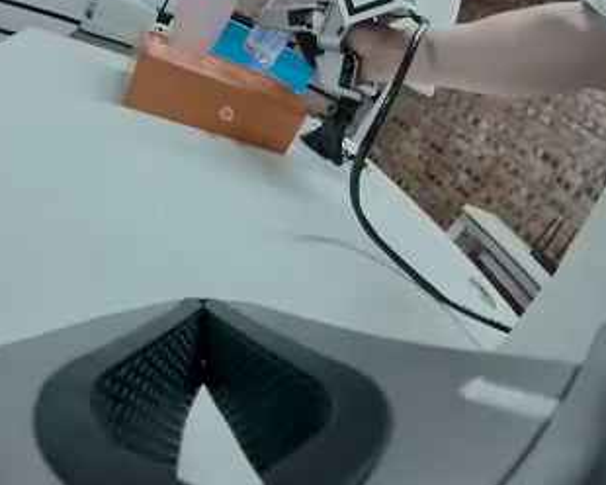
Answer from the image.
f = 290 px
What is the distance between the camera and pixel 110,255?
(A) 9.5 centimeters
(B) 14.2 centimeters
B
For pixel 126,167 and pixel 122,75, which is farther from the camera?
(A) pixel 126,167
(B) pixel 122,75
B
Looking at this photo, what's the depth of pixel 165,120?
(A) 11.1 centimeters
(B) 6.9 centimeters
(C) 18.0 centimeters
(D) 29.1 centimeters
D
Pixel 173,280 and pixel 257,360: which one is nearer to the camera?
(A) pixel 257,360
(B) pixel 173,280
A
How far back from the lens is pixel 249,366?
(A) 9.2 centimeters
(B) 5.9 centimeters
A
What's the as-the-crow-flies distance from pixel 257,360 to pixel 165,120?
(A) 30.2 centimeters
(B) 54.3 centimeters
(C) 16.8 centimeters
A
